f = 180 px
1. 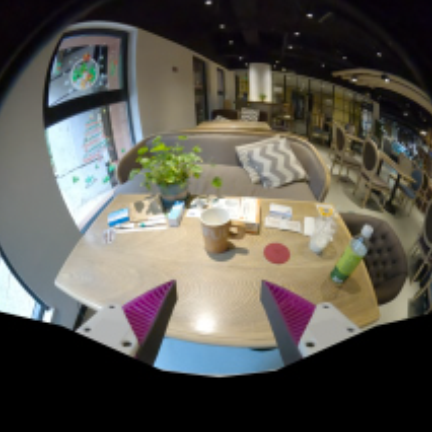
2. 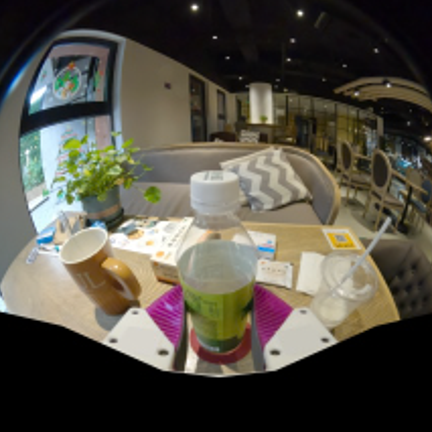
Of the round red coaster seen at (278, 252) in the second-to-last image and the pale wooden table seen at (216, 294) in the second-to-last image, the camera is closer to the pale wooden table.
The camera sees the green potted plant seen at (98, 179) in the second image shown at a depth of 39.8 centimeters.
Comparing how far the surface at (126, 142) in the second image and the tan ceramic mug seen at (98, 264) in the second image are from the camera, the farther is the surface at (126, 142) in the second image.
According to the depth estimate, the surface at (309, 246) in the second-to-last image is 55.9 centimeters from the camera.
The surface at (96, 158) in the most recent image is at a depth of 38.2 centimeters.
